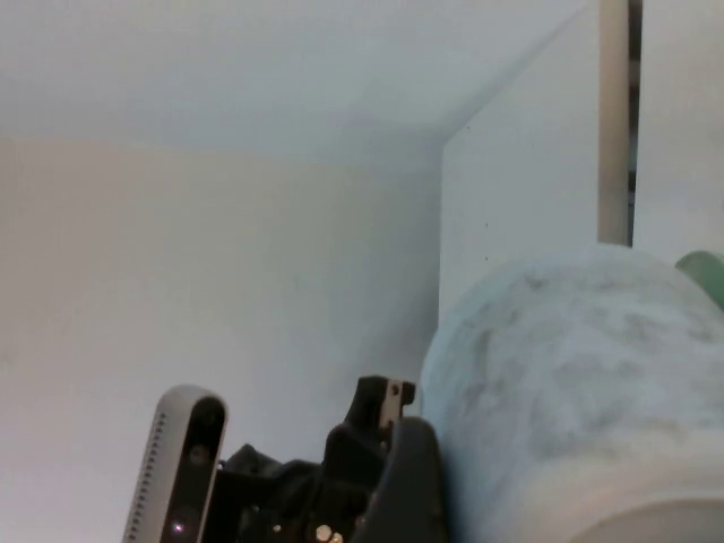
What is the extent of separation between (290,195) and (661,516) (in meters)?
1.371

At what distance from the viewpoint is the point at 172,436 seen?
0.294 metres

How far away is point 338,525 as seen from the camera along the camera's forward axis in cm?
26.9

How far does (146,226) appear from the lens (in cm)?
136.1

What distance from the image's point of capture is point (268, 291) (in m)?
1.446

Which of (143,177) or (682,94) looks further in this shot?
(143,177)

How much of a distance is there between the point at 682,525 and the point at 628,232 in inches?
27.46

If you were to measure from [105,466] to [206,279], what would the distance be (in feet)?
1.388

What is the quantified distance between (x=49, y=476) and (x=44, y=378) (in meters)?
0.199

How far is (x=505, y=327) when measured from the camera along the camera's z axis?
11.0cm

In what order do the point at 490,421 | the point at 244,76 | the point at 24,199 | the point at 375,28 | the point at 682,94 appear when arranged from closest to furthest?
the point at 490,421, the point at 682,94, the point at 375,28, the point at 244,76, the point at 24,199

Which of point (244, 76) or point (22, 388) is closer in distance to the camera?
point (244, 76)

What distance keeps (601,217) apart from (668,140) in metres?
0.140

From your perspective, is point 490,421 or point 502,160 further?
point 502,160

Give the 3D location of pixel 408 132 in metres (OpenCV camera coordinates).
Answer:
(0.087, -0.271, 1.213)

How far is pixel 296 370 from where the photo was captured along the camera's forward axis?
1485 millimetres

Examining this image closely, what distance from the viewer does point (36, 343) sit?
1339 mm

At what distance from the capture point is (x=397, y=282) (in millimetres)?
1500

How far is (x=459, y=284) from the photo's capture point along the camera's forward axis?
1.176 meters

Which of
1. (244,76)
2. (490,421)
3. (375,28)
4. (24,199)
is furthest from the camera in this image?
(24,199)

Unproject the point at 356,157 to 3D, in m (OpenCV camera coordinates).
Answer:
(-0.006, -0.262, 1.395)

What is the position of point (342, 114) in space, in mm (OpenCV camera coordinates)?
(-29, -280, 1121)

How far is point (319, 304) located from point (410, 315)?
0.205 meters
